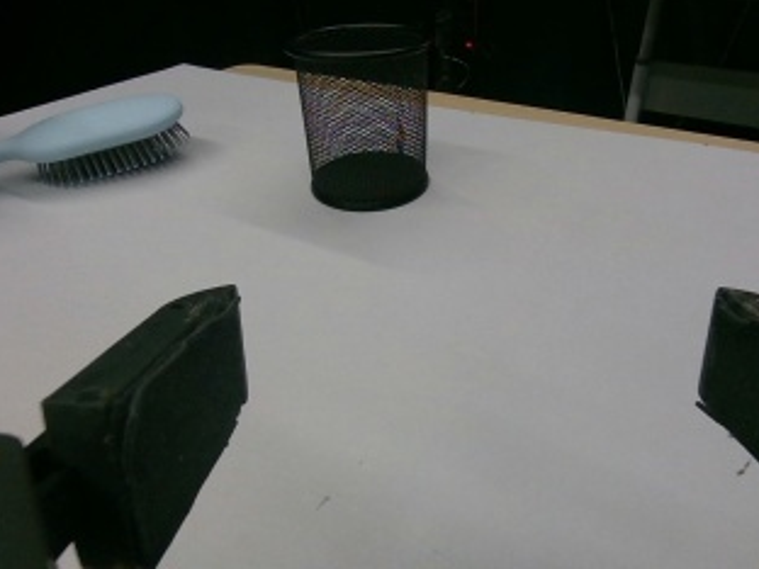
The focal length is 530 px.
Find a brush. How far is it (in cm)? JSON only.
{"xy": [113, 137], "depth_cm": 38.6}
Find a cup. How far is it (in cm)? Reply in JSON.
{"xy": [358, 62], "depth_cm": 28.9}
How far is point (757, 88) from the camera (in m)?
1.417
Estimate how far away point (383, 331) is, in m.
0.250
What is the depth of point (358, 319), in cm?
25.8
